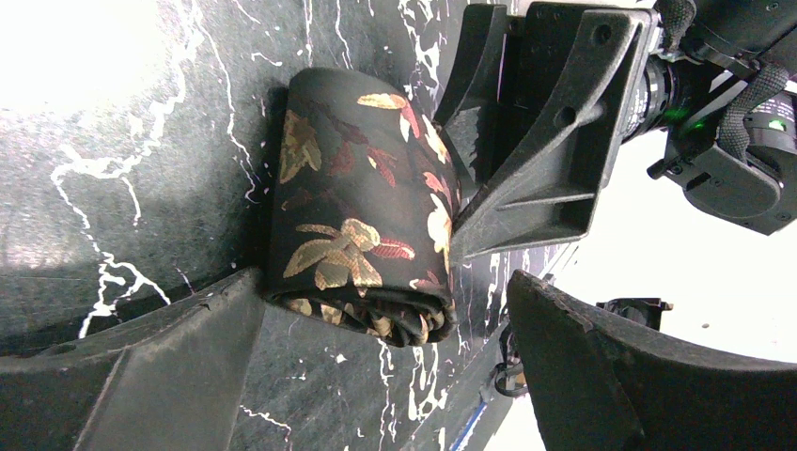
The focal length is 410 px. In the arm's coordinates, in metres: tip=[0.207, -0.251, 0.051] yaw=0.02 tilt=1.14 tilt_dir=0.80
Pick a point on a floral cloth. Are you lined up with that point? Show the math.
Floral cloth: at (367, 192)
Spot straight below the gripper: (384, 277)
Gap right in the picture ≈ -0.010 m
Gap up in the picture ≈ 0.032 m
Picture right, in the arm's axes = (cos(yaw), sin(yaw)) = (cos(0.02), sin(0.02)) = (1.000, 0.020)
Picture up, in the arm's axes = (-sin(yaw), cos(yaw)) = (-0.020, 1.000)
Move = gap right × picture right + gap up × picture up = -0.010 × (1.000, 0.020) + 0.032 × (-0.020, 1.000) = (-0.011, 0.032) m
Goal = tip + move = (0.207, -0.251) + (-0.011, 0.032) = (0.196, -0.219) m
Length of the move = √((-0.011)² + 0.032²) = 0.034 m
Lined up (within 0.02 m)? 0.034 ≥ 0.02, so no
